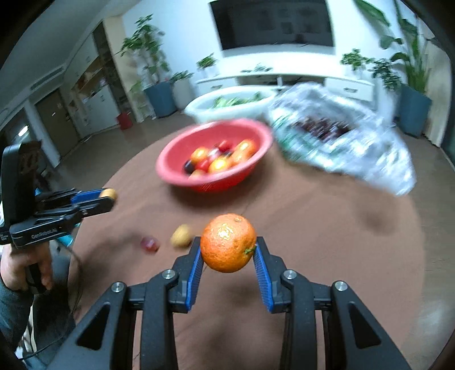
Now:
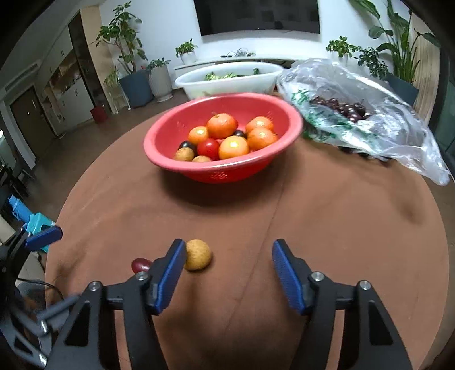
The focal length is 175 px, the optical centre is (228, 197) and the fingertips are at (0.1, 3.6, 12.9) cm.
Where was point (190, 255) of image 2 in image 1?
[175, 236]
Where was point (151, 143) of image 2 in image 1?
[162, 161]
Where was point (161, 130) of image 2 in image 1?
[171, 151]
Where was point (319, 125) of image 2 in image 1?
[291, 147]
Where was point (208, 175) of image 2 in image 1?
[198, 187]
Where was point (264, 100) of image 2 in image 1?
[249, 127]
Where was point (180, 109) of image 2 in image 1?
[187, 134]
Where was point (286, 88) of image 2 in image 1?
[269, 115]
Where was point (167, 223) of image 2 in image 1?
[169, 218]
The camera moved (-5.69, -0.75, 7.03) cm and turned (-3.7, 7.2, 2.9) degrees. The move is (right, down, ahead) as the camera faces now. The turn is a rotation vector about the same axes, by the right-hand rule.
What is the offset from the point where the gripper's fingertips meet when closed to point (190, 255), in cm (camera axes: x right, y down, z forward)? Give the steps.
Match in image 1: (175, 236)
Lens distortion: small
Without the rotation = (175, 236) rotated by (3.7, -7.2, -2.9) degrees = (153, 229)
Shift in x = 153 − 190 = -37 px
Pixels from centre = 153 − 228 = -75 px
Depth = (focal length × move right − pixels from centre × move ahead) ÷ shift = (175 × (-5.69) − (-75) × 7.03) ÷ (-37) = (-995.75 − (-527.25)) ÷ (-37) = -468.5 ÷ (-37) = 12.7 cm
Right of the camera ≈ -2.9 cm
Down from the camera ≈ 4.5 cm
Offset = (right, down, depth) − fingertips = (-2.9, 4.5, 12.7) − (0.1, 3.6, 12.9) = (-3.0, 0.9, -0.2) cm
Would closing now pinch that exact spot? maybe
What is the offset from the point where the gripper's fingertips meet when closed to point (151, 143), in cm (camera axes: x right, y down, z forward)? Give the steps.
Match in image 1: (162, 161)
Lens distortion: too large to triangulate
Estimated depth ≈ 18.5 cm
Right of the camera ≈ -9.1 cm
Down from the camera ≈ -6.4 cm
Offset = (right, down, depth) − fingertips = (-9.1, -6.4, 18.5) − (0.1, 3.6, 12.9) = (-9.2, -10.0, 5.6) cm
Would closing now pinch that exact spot? no
